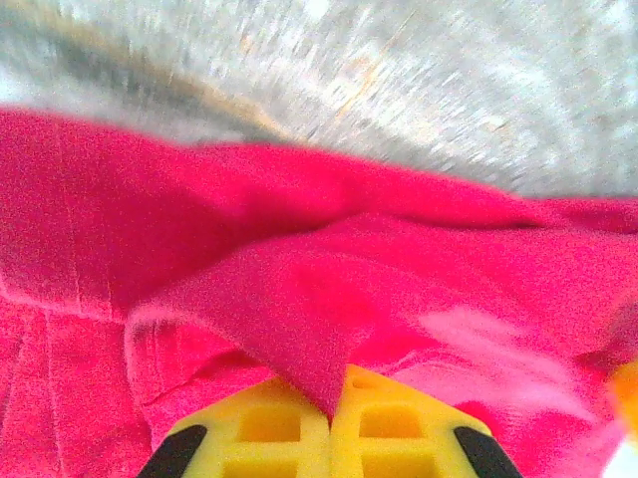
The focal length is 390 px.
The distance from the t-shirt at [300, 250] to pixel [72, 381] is eight centimetres.
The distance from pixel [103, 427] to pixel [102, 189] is seven centimetres.
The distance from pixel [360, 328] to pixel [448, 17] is eleven centimetres.
